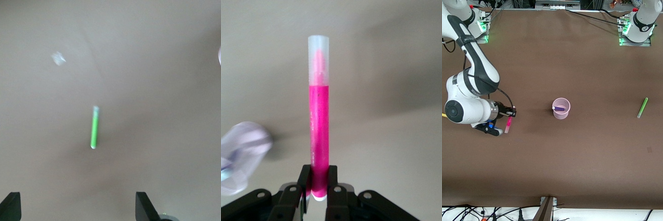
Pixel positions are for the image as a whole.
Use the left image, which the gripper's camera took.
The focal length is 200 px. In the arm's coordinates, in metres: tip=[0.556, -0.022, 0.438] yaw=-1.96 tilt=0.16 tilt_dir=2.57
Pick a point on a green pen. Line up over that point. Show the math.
Green pen: pixel (94, 126)
Going straight down, the gripper lands at: (91, 107)
Offset right in the image ≈ 0.007 m
Offset up in the image ≈ -0.059 m
Image right, in the arm's axes = (cos(yaw), sin(yaw)) = (cos(-1.96), sin(-1.96)) = (-0.379, -0.925)
Image up, in the arm's axes = (-sin(yaw), cos(yaw)) = (0.925, -0.379)
Move = offset right · image right + offset up · image up = 0.007 · (-0.379, -0.925) + (-0.059) · (0.925, -0.379) = (-0.057, 0.016) m
New position = tip + move = (0.556, -0.022) + (-0.057, 0.016) = (0.499, -0.006) m
Distance to move = √((-0.057)² + 0.016²) = 0.059 m
Lined up to begin with (within 0.02 m)? 0.059 ≥ 0.02, so no
